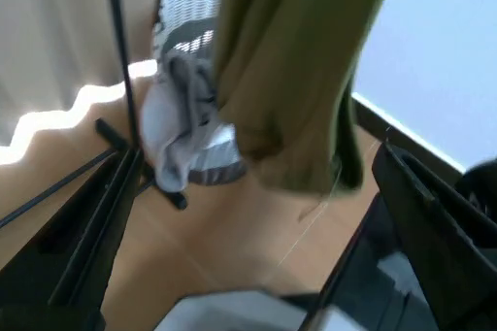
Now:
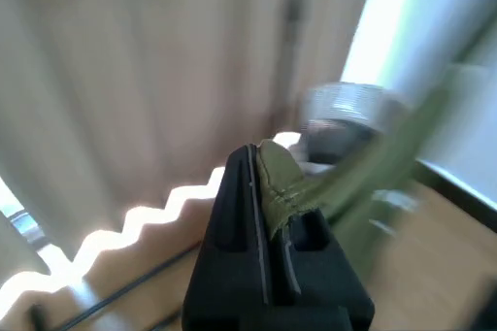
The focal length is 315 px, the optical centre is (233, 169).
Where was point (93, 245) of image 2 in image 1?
out of view
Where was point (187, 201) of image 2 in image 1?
[38, 133]
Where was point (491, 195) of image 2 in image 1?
[382, 103]
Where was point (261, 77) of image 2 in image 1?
out of view
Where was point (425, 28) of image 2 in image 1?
out of view
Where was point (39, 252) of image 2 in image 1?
out of view
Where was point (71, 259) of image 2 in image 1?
out of view
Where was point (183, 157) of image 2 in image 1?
[11, 70]
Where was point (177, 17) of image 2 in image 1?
out of view
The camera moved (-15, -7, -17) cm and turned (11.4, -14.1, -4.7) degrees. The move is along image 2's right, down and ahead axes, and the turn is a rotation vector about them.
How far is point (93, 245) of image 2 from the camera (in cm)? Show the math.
Same point in image 1: out of view, so can't triangulate
Depth by eye ≈ 104.9 cm
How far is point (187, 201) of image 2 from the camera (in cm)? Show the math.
Same point in image 1: (38, 133)
Lens distortion: small
Corrected for the turn = (38, 133) rotated by (-11.4, 14.1, 4.7) degrees = (134, 185)
Disparity in x = 134 - 187 = -53 px
Pixels from centre = 134 - 233 = -99 px
Depth = (focal length · move right - pixels from centre · move ahead) / disparity = (315 · (-15) - (-99) · (-17)) / (-53) = (-4725 - 1683) / (-53) = -6408 / (-53) = 120.9 cm
